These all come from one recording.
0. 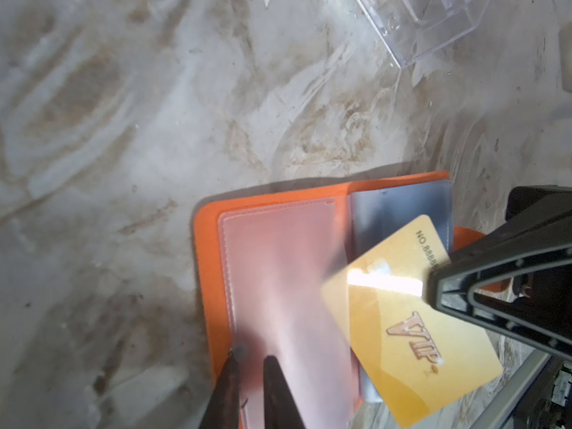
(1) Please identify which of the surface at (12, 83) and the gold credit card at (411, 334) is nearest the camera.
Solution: surface at (12, 83)
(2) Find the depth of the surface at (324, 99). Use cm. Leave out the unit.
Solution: 12.1
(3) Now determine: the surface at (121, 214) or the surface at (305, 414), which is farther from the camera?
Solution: surface at (305, 414)
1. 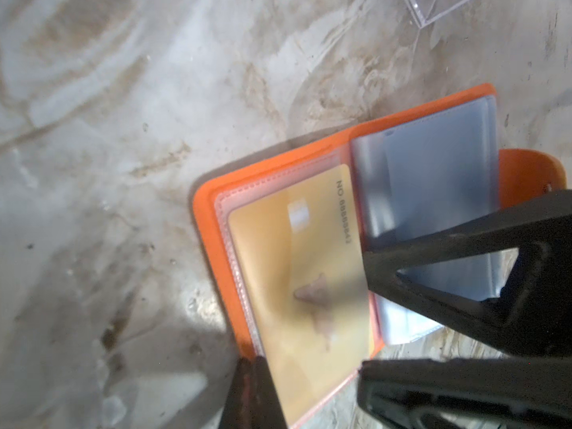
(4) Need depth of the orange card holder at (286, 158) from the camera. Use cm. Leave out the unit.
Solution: 9.5
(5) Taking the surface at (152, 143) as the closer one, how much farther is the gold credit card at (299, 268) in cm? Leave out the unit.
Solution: 2.8
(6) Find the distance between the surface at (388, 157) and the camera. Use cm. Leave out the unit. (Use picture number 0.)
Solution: 15.0
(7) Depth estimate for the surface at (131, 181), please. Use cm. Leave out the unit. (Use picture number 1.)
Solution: 6.8
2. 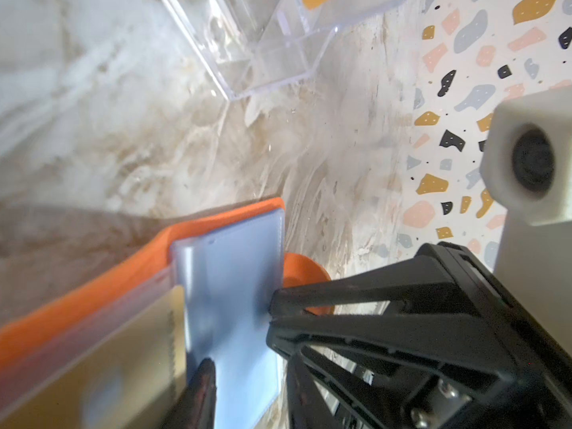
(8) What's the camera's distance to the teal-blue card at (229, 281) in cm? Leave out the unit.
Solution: 10.2
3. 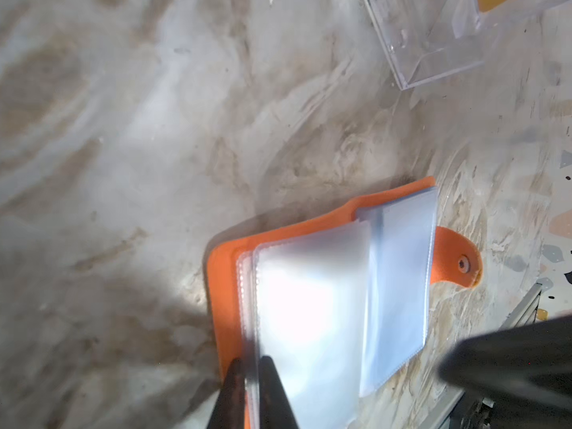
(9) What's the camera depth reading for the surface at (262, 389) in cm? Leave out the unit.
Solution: 7.6
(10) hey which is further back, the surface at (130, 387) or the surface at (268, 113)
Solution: surface at (268, 113)
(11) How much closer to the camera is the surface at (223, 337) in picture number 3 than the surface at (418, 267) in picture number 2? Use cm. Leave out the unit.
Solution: 4.8
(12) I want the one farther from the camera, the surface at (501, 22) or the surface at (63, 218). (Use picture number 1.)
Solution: surface at (501, 22)
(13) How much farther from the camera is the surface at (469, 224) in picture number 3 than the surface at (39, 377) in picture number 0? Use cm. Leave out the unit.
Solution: 18.5
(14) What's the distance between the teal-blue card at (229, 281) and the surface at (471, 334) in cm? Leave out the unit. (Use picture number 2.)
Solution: 8.9
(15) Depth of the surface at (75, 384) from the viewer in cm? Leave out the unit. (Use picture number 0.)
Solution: 6.7
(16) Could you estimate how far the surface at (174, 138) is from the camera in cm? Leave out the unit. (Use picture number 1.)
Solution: 7.5
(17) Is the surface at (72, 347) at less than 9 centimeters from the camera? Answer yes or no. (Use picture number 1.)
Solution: Yes
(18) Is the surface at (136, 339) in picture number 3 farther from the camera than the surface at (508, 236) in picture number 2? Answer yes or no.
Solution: No
